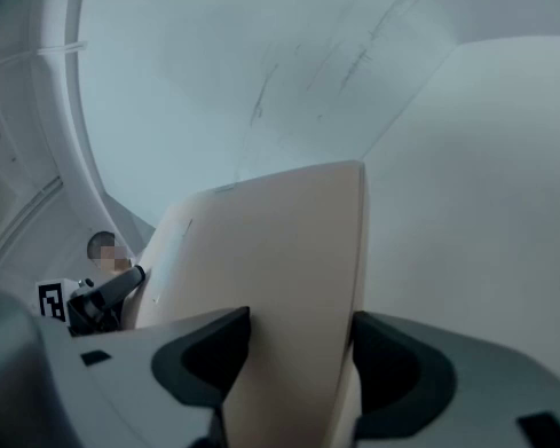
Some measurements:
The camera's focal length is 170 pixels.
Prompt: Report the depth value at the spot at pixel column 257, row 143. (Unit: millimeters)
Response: 458 millimeters

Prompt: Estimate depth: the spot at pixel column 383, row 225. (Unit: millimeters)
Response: 217 millimeters

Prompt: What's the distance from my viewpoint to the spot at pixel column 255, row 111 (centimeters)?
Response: 39.4 centimeters

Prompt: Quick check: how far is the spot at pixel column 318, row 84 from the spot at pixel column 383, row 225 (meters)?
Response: 0.325 meters

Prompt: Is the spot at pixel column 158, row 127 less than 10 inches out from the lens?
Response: No

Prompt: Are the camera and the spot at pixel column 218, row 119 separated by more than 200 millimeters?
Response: Yes

